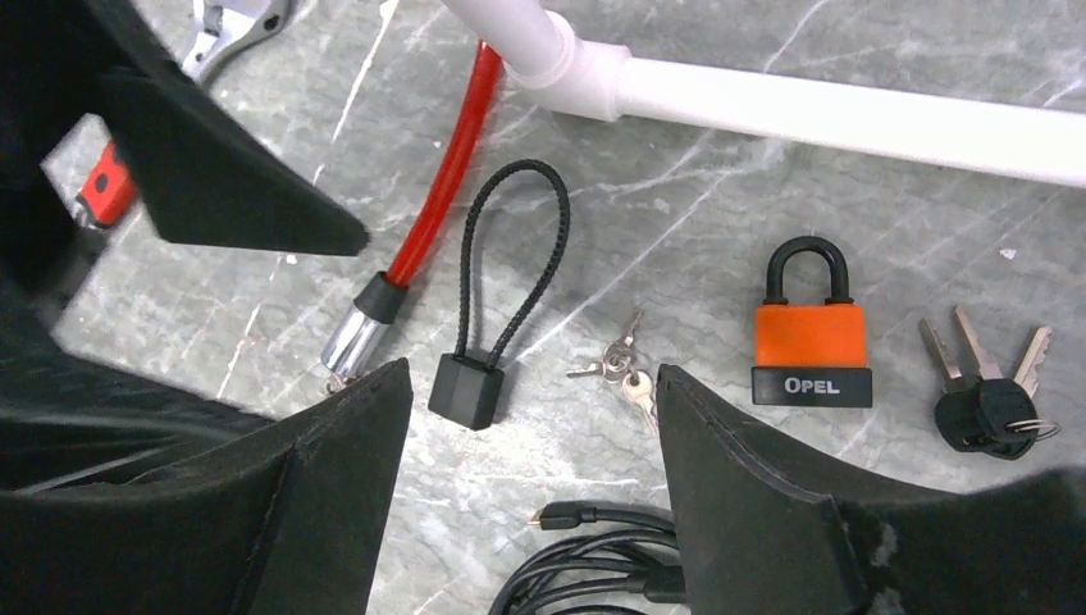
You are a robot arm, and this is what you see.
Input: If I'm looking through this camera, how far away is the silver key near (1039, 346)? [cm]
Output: Roughly 21.6 cm.
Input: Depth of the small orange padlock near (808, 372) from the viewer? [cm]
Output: About 22.5 cm.
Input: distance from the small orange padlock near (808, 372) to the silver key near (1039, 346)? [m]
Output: 0.089 m
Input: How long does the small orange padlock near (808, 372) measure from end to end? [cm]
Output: close to 7.2 cm
